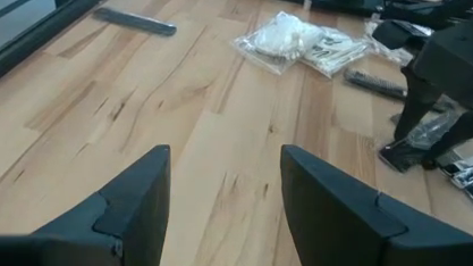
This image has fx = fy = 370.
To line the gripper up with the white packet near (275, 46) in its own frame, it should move 0.09 metres to the right and 0.05 metres down.
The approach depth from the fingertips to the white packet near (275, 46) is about 0.36 metres.
